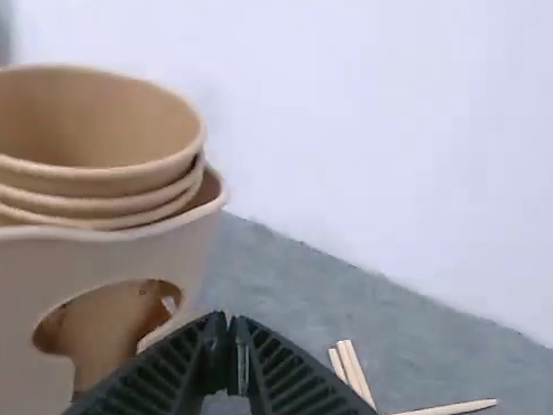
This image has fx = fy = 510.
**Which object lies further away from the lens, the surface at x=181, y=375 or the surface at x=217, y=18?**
surface at x=217, y=18

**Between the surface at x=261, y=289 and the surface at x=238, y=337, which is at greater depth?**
surface at x=261, y=289

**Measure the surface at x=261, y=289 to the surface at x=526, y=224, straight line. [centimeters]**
22.1

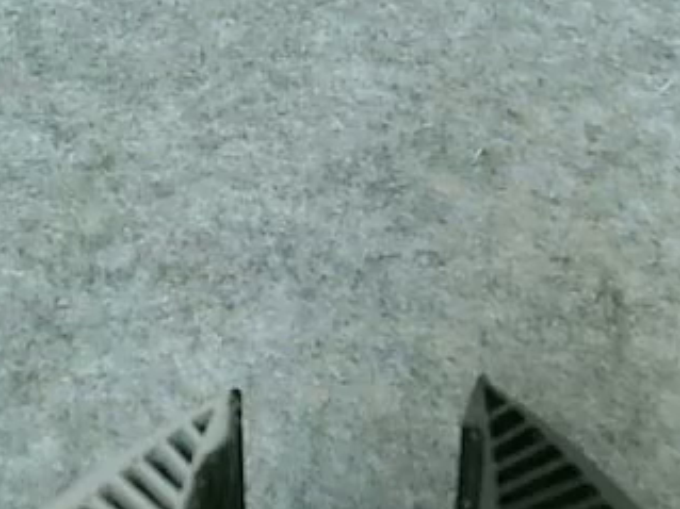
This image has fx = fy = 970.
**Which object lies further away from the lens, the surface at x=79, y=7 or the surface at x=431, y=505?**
surface at x=79, y=7

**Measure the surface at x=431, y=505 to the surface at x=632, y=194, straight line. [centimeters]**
8.7

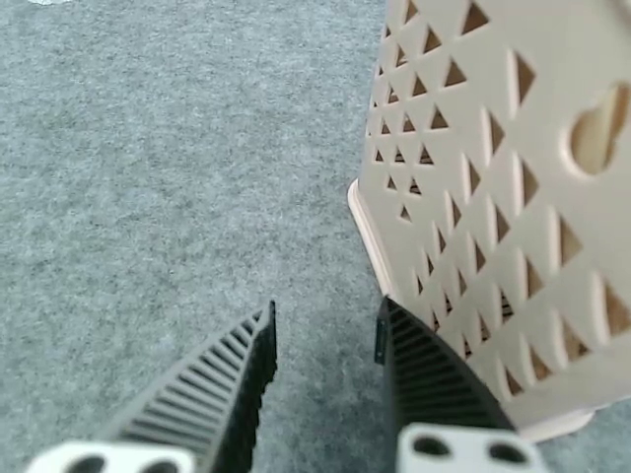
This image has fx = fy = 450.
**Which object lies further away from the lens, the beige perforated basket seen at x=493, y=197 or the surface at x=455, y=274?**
surface at x=455, y=274

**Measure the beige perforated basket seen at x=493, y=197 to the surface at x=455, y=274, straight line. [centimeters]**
3.2

